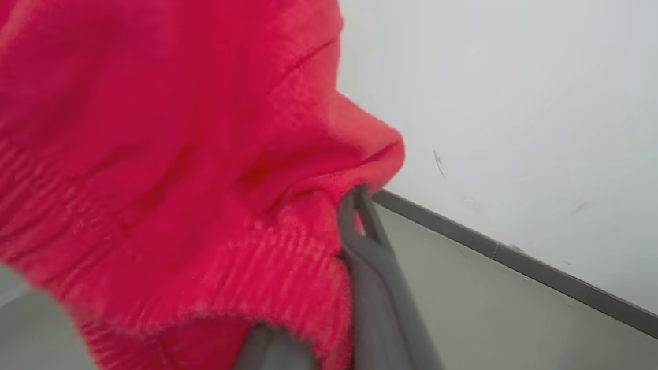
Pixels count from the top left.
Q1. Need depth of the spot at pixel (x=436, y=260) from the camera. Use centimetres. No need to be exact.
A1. 87 centimetres.

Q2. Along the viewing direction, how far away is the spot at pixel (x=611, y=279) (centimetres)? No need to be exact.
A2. 74 centimetres.

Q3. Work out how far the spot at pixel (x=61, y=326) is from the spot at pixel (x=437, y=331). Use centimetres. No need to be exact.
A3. 70 centimetres.

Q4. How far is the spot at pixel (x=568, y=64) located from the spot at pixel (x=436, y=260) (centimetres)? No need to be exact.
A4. 45 centimetres.

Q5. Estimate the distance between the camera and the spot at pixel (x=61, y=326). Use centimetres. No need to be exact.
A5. 68 centimetres.

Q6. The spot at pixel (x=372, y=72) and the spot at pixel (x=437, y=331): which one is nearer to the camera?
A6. The spot at pixel (x=437, y=331).

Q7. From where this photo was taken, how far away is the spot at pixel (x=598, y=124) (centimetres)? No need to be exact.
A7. 65 centimetres.

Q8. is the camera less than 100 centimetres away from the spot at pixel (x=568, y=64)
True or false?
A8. True.

